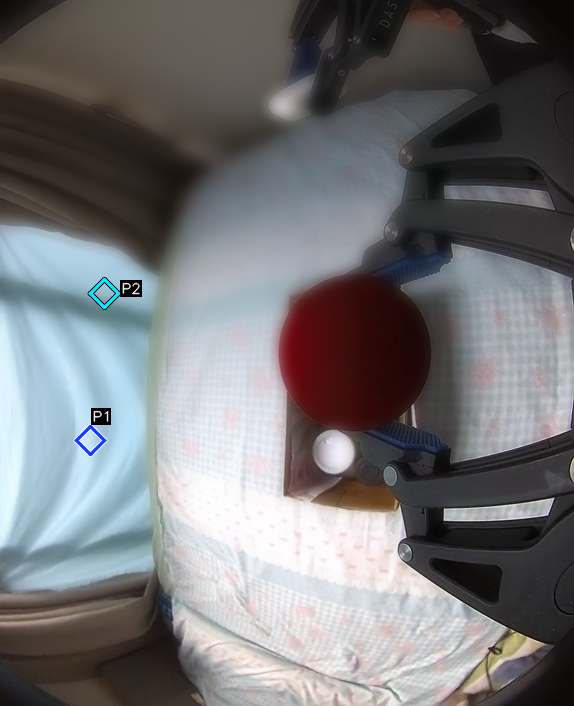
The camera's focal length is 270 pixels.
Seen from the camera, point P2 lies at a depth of 33.4 inches.
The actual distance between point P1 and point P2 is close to 21.0 inches.
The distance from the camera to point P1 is 30.4 inches.
